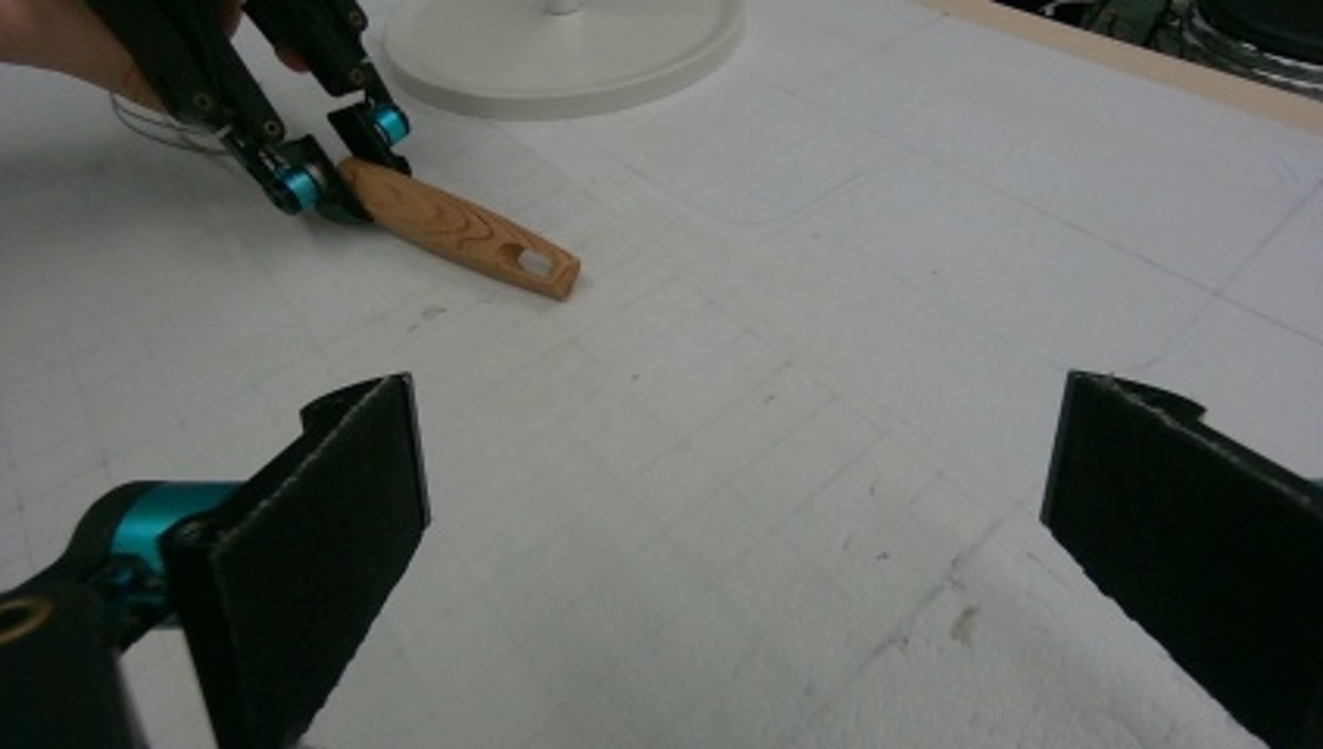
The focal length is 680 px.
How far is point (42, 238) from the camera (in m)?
0.300
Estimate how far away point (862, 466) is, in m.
0.198
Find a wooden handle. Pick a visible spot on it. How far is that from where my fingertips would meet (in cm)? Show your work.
Where the fingertips would meet: pixel (714, 413), depth ≈ 11.2 cm
Wooden handle: pixel (429, 216), depth ≈ 26.3 cm
Forward = object depth - fingertip depth = 26.3 - 11.2 = 15.1 cm
Right of the fingertips ≈ -9.9 cm
Down from the fingertips ≈ -6.7 cm
Total distance = √(forward² + right² + down²) = √(15.1² + (-9.9)² + (-6.7)²) = 19.3 cm
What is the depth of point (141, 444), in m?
0.220
